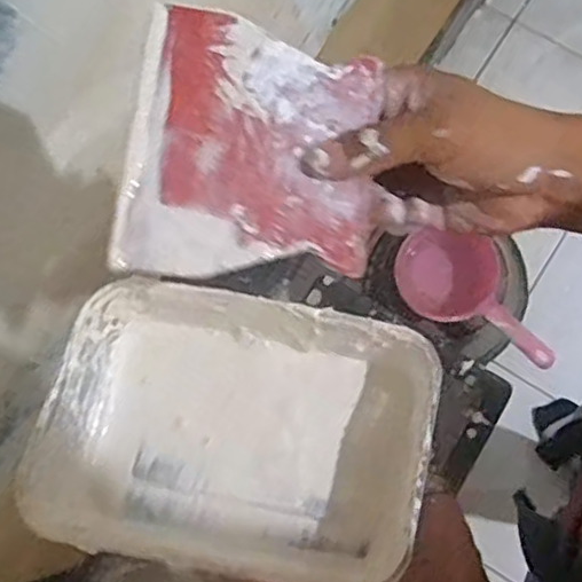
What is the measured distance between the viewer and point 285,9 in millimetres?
813

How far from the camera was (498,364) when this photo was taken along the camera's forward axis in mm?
1296

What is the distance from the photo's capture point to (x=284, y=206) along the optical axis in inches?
13.69

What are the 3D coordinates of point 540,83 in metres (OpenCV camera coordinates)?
(0.449, -0.375, 1.305)

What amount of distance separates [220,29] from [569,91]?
111.5 centimetres

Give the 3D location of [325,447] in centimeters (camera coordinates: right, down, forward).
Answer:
(1.9, 7.6, 38.0)

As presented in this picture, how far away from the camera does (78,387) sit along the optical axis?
1.242ft

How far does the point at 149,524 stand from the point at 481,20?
1.28m

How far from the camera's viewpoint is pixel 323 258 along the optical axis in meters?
0.34

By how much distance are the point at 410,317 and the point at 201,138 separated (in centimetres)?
71.7

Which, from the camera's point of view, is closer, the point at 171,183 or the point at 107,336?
the point at 171,183

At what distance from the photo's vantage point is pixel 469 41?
4.608 ft

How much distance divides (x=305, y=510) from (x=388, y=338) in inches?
3.60

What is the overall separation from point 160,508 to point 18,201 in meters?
0.34

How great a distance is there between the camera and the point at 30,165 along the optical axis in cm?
62.3

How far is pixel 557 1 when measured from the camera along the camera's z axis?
142.5 centimetres

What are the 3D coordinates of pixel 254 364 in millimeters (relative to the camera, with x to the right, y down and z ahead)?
(-16, 36, 392)

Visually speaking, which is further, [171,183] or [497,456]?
[497,456]

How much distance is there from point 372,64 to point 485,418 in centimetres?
68.4

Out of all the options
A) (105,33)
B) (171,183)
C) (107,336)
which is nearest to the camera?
(171,183)

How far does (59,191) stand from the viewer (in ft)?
2.18

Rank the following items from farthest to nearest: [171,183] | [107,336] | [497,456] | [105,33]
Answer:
[497,456] → [105,33] → [107,336] → [171,183]

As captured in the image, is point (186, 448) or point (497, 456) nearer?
point (186, 448)
